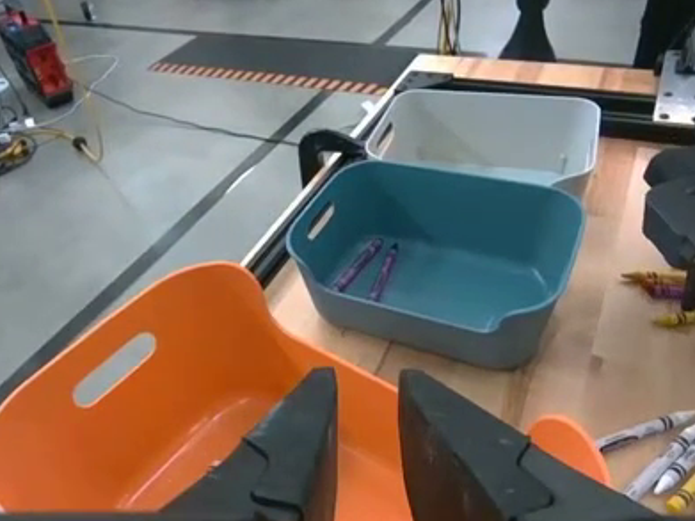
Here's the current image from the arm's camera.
Q: In camera terms, does the TCP go up or down to point at the orange bin at (x=111, y=456)? Answer in a sentence.
A: It's down.
Q: From the tips of the fingers, how far forward along the approach axis is the purple crayon at (x=372, y=249)? No need to be exact. Tell me briefly.
A: 42 centimeters.
Q: How far is it from the fingertips to the teal bin at (x=486, y=232)? No need to be exact. Tell me briefly.
A: Around 41 centimeters, I'd say.
Q: What lateral correction lines the TCP up with the orange bin at (x=111, y=456)? No need to be exact. Answer in a sentence.
A: My estimate is 14 centimeters to the left.
Q: Is the purple crayon at (x=372, y=249) positioned to the left or right of the gripper in this frame? Answer in a sentence.
A: That's right.
Q: Forward gap along the gripper's axis between gripper tips and the orange bin at (x=111, y=456)? No need to be exact. Tell me briefly.
A: Looks like 21 centimeters.
